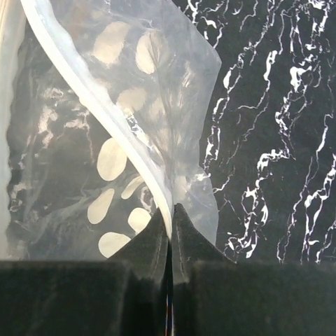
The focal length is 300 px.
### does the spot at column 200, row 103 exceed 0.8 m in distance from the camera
no

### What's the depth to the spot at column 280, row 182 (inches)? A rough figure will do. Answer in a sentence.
The spot at column 280, row 182 sits 17 in from the camera.

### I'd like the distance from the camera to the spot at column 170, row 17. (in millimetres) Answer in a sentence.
The range from the camera to the spot at column 170, row 17 is 378 mm.

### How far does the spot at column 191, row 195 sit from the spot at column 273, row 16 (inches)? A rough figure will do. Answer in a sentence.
The real-world distance between the spot at column 273, row 16 and the spot at column 191, row 195 is approximately 12 in.

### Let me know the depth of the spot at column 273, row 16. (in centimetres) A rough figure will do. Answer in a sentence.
Looking through the camera, the spot at column 273, row 16 is about 45 cm away.

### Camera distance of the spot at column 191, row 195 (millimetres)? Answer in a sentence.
Along the camera's viewing axis, the spot at column 191, row 195 is 379 mm out.

